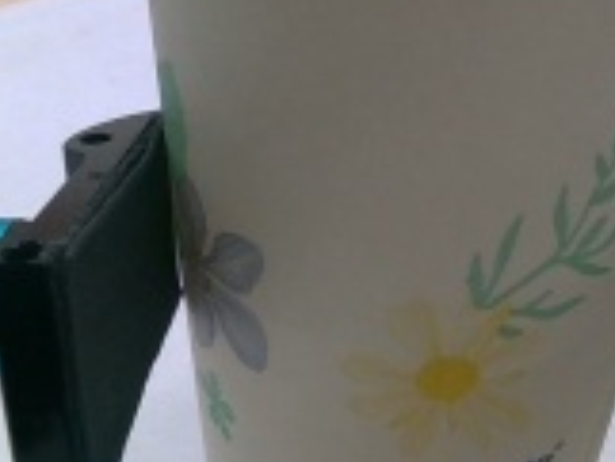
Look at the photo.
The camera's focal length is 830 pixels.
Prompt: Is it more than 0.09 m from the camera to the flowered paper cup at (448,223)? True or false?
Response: false

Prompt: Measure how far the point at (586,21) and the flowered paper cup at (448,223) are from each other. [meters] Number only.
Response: 0.020

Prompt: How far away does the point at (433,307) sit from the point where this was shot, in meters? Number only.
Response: 0.075

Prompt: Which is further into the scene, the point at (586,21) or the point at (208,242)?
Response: point at (208,242)

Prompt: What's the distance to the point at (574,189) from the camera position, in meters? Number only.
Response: 0.070

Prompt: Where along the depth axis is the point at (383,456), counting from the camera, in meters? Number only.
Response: 0.085

